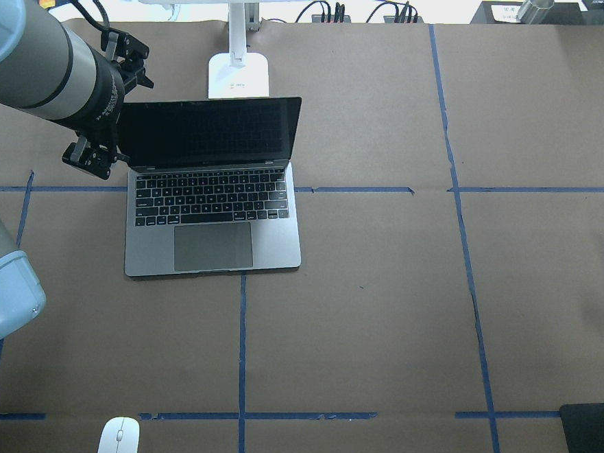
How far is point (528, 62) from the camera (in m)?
1.013
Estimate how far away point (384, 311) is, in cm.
82.0
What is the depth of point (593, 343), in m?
0.799
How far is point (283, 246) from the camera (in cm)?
84.7
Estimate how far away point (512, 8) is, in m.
1.112
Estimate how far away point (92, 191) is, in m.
0.896
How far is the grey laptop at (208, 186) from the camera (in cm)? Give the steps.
Actual span ≈ 30.3 cm
Edges: (126, 188), (289, 184)
Apparent span = sqrt((289 - 126)^2 + (188 - 184)^2) = 163 px
Focal length ≈ 480 px
Depth = focal length * actual span / apparent span = 480 * 30.3 / 163 = 89.2 cm
